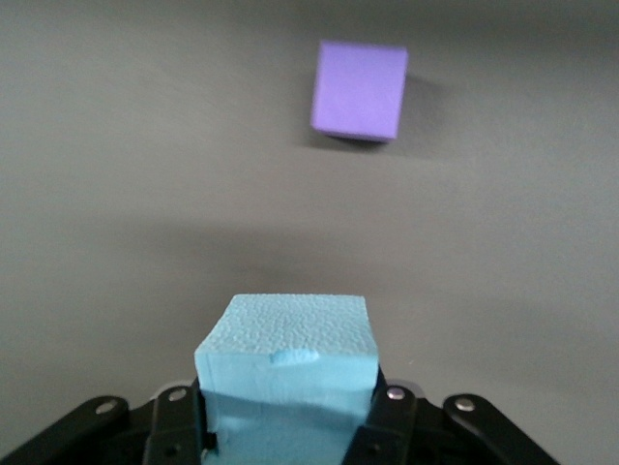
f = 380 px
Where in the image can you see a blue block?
(288, 373)

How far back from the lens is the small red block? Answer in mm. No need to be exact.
no small red block in view

